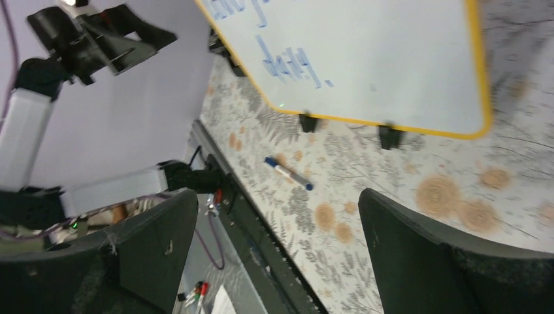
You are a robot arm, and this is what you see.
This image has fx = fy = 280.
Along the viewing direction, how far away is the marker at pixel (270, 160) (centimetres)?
54.9
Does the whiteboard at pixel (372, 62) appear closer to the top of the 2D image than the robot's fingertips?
yes
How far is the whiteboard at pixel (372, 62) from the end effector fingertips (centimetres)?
18.4
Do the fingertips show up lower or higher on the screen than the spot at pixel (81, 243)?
higher
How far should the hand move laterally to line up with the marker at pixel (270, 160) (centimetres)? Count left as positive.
1.8
